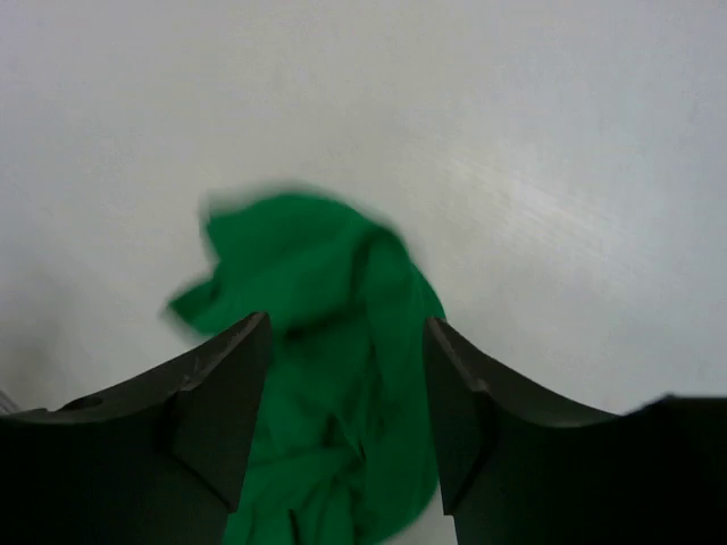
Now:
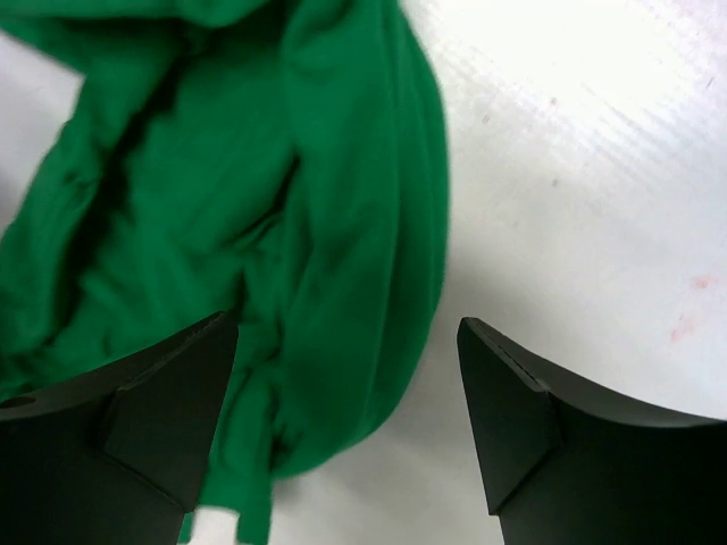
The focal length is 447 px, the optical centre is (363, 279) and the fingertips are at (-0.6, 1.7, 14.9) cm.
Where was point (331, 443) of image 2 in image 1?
[394, 522]
